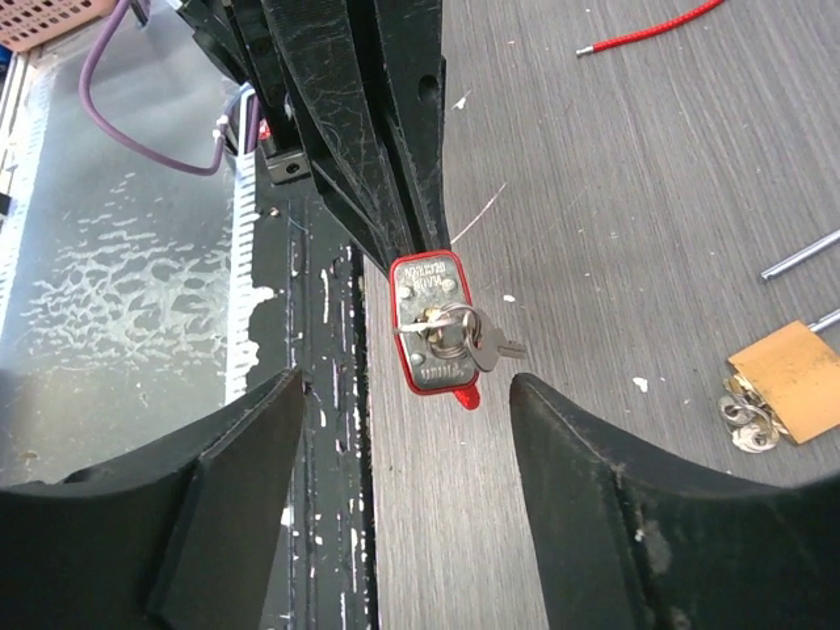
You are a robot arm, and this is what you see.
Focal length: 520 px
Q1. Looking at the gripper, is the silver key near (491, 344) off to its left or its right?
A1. right

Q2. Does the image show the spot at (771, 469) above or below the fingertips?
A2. below

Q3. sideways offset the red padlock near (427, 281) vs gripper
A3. right by 0.005 metres

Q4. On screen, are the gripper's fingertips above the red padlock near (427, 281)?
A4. no

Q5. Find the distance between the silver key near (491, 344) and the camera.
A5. 0.121 metres

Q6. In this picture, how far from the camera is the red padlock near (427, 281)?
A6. 0.120 metres

